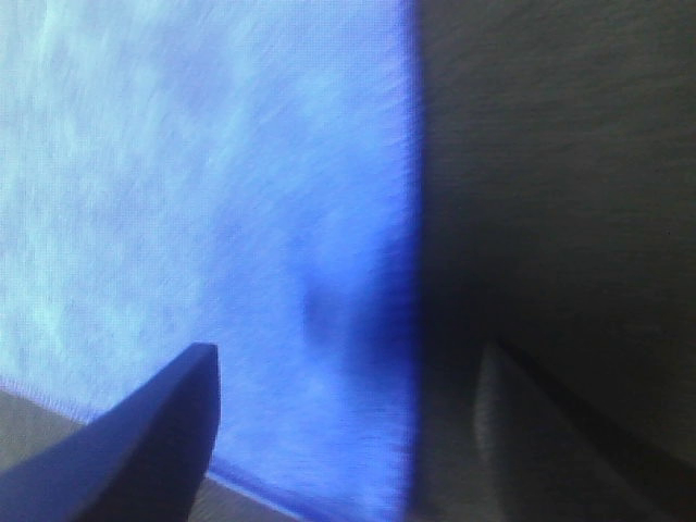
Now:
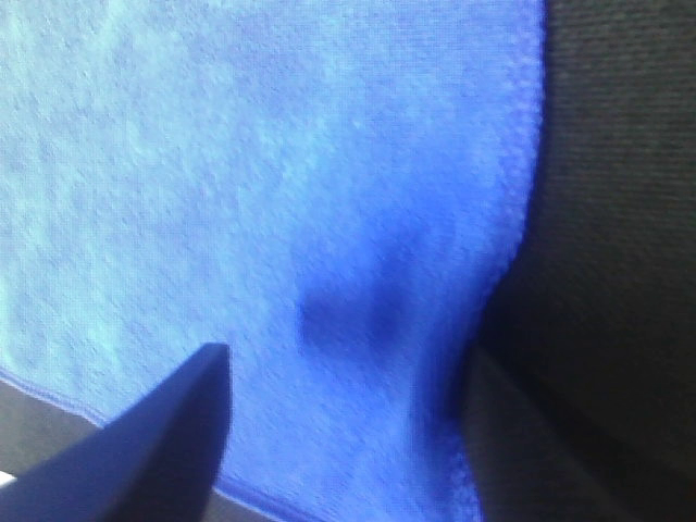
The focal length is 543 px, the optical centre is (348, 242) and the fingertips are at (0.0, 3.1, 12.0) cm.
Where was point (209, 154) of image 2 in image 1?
[137, 147]
